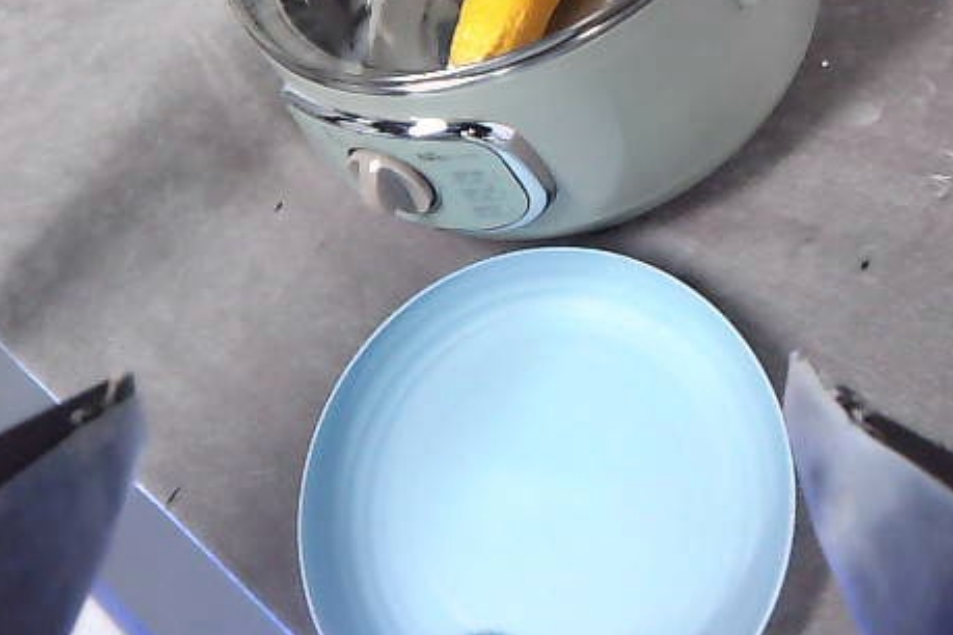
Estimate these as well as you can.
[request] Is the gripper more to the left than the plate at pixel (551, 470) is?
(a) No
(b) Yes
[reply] (b)
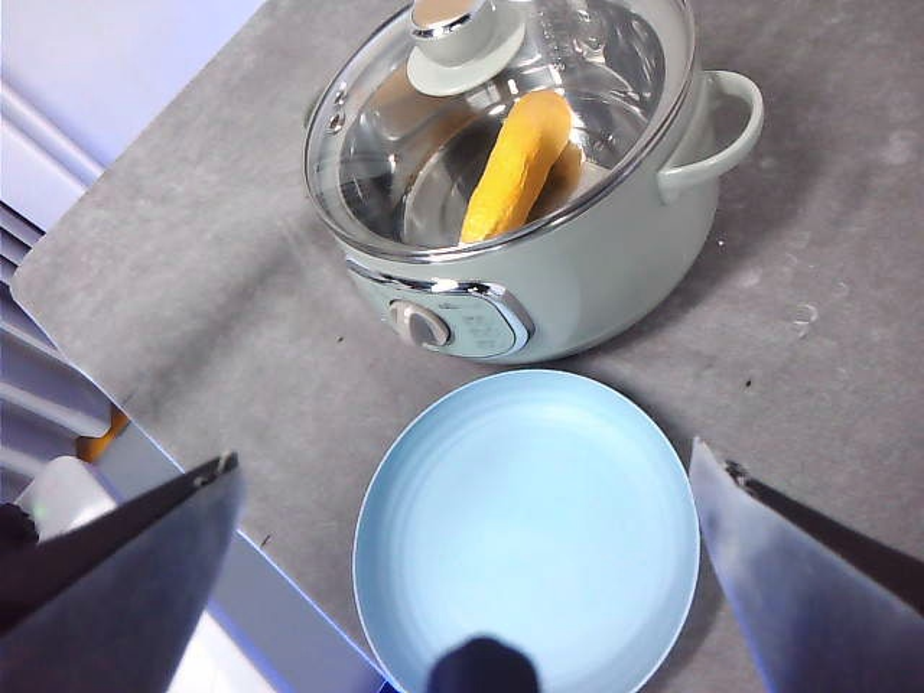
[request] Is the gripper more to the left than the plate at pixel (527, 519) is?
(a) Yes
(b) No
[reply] (a)
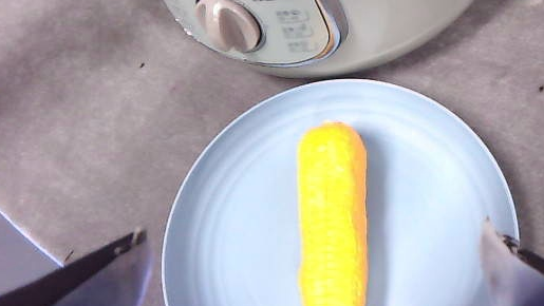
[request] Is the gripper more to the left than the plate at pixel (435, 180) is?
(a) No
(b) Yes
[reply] (b)
